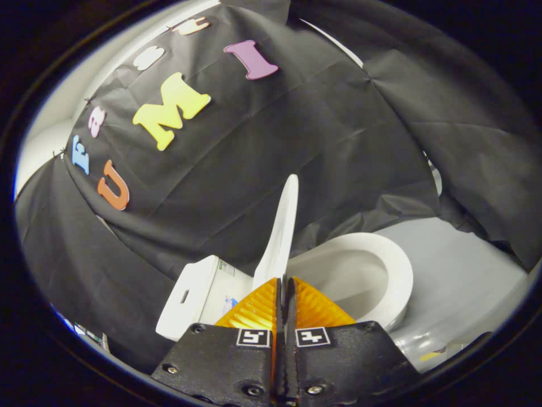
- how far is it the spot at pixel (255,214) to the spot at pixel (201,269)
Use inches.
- approx. 22.7 in
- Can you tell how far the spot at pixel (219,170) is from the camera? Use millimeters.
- approx. 894 mm
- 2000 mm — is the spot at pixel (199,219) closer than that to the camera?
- yes
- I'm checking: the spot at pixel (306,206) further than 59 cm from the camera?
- yes
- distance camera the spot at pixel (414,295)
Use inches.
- approx. 17.9 in
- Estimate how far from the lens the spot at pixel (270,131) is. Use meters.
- approx. 0.805 m
